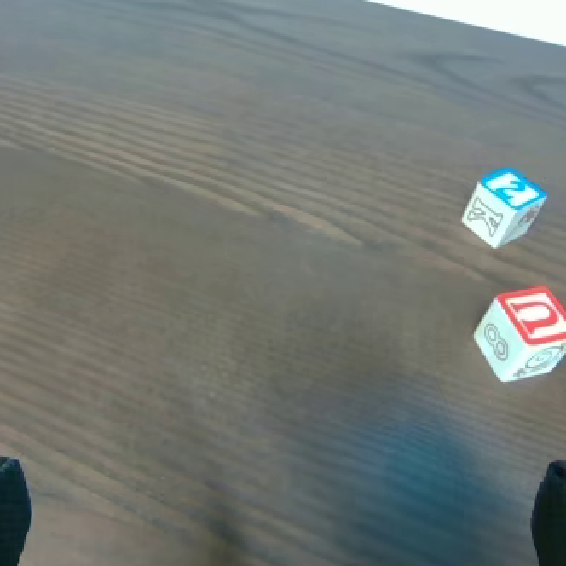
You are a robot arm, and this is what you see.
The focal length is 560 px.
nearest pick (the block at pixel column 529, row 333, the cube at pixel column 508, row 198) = The block.
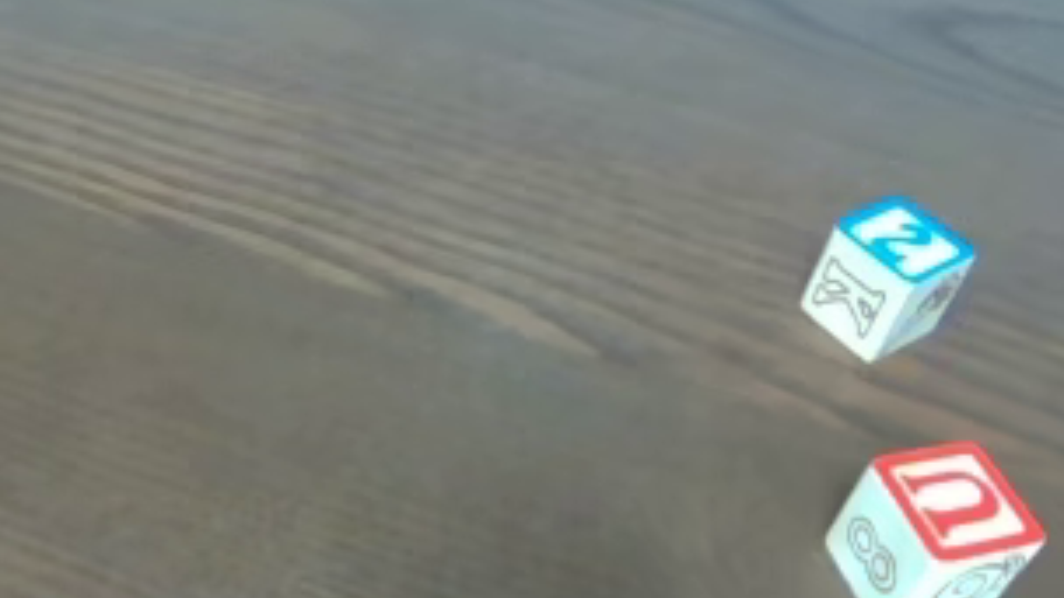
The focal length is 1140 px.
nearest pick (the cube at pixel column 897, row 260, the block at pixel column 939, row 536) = The block.
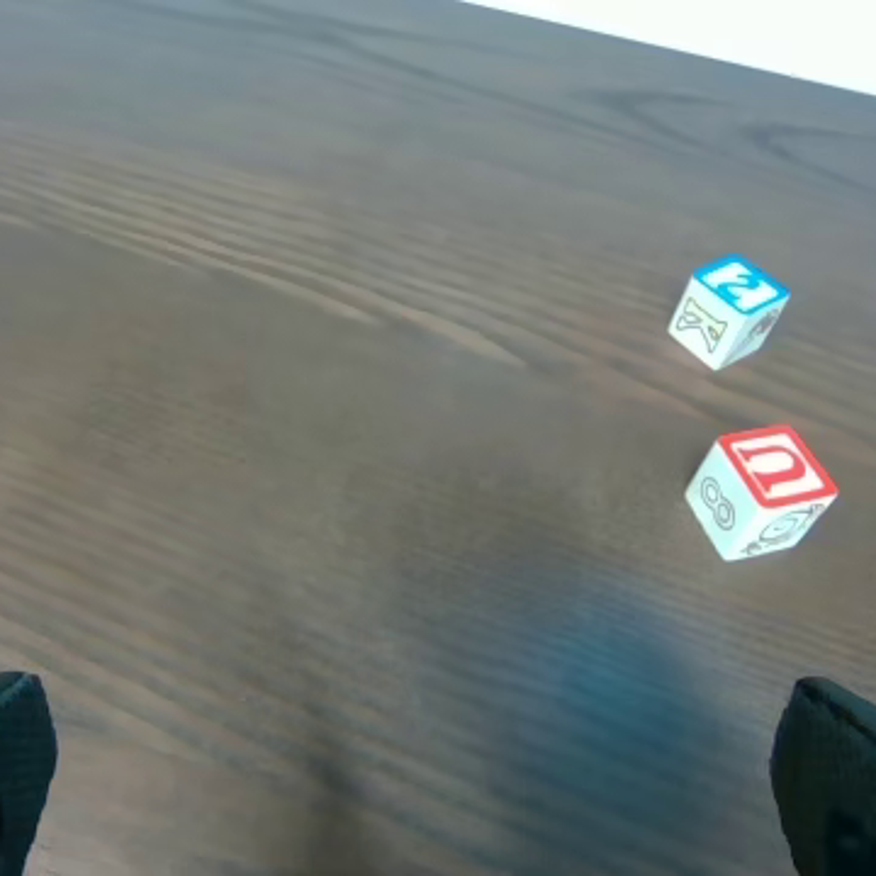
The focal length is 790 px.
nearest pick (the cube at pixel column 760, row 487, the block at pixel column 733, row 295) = The cube.
